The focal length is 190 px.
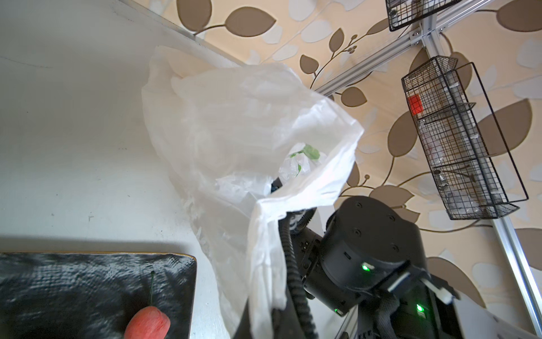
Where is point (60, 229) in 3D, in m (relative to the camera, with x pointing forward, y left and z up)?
(0.192, 0.213, -0.057)

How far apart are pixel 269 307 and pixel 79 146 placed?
0.909ft

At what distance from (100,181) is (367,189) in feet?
2.421

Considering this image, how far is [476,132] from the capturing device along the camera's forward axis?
50.0cm

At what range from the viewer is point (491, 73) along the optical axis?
1.642 ft

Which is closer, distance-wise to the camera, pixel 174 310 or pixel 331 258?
pixel 331 258

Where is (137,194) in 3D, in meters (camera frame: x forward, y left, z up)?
(0.249, 0.175, -0.031)

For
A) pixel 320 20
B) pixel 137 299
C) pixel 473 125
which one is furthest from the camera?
pixel 473 125

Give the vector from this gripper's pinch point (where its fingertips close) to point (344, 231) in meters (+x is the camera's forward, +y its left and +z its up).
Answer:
(0.048, -0.056, 0.007)

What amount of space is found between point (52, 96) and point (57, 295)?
0.196 metres

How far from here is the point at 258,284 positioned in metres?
0.072

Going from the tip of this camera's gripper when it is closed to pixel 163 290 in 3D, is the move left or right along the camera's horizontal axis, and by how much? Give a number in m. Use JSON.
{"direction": "left", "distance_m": 0.131}

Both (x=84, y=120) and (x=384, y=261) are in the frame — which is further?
(x=84, y=120)

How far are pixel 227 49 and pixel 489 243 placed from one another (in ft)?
2.769

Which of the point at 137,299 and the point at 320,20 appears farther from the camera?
the point at 320,20

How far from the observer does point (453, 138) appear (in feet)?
1.702

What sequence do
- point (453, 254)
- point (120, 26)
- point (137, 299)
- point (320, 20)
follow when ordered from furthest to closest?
point (453, 254), point (320, 20), point (120, 26), point (137, 299)

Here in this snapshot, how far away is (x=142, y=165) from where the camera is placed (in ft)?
0.862

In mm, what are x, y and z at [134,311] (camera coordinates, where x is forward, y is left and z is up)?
(209, 151, -147)

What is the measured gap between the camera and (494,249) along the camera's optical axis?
503mm

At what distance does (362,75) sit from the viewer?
69.0 cm

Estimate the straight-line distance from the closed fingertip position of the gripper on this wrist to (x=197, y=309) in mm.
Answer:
244

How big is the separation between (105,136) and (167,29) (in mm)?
233

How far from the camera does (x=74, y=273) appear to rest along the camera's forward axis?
7.15 inches

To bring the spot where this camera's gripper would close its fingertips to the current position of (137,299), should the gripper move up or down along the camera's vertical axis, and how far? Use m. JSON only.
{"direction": "down", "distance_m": 0.087}

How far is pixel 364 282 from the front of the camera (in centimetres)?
14.5

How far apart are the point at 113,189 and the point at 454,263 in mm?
836
